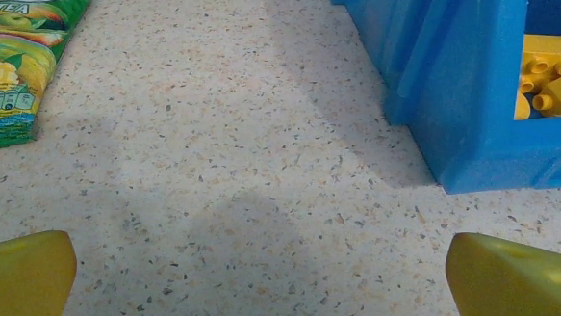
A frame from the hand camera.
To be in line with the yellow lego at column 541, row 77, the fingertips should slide 17.1 centimetres right.
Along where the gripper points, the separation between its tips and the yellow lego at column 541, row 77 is 14.6 centimetres.
